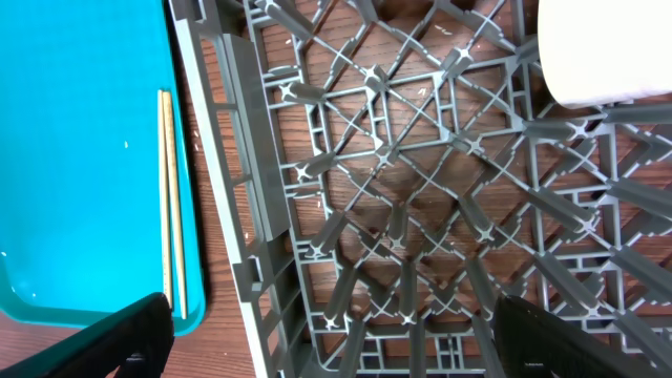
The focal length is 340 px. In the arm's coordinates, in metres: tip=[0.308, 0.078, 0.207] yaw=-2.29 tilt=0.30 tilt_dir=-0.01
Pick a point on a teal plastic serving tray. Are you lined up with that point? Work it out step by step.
Teal plastic serving tray: pixel (87, 62)
Spot straight below the gripper: (382, 181)
Gap right in the picture ≈ -0.300 m
Gap up in the picture ≈ 0.108 m
Picture right, in the arm's axes = (cos(yaw), sin(yaw)) = (cos(-2.29), sin(-2.29)) = (-0.659, -0.752)
Picture up, in the arm's axes = (-sin(yaw), cos(yaw)) = (0.752, -0.659)
Move = gap right · picture right + gap up · picture up = -0.300 · (-0.659, -0.752) + 0.108 · (0.752, -0.659) = (0.279, 0.154) m
Target = tip + move = (0.308, 0.078) + (0.279, 0.154) = (0.587, 0.232) m
Distance to move = √(0.279² + 0.154²) = 0.319 m
Lined up (within 0.02 m)? 0.319 ≥ 0.02, so no
